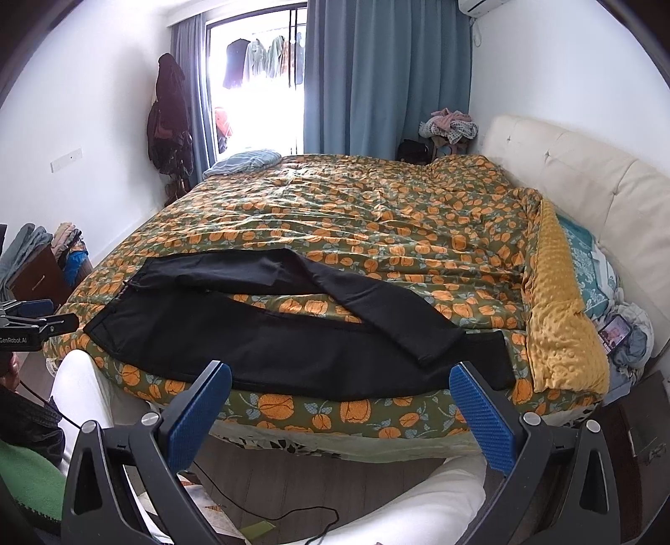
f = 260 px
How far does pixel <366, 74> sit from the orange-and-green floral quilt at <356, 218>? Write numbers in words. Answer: One hundred ninety-one centimetres
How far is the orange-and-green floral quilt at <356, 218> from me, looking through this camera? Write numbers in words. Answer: Ninety-one centimetres
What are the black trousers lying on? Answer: The floral bedding on the bed.
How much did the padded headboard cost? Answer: The photo can't show that.
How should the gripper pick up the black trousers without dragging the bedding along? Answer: Pinch only the trouser fabric and lift slowly.
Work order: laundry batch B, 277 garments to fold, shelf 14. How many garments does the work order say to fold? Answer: The work order says to fold 277 garments.
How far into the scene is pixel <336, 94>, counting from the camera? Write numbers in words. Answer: One hundred ninety-seven centimetres
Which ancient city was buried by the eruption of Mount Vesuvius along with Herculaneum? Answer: Pompeii was buried by that eruption in AD 79.
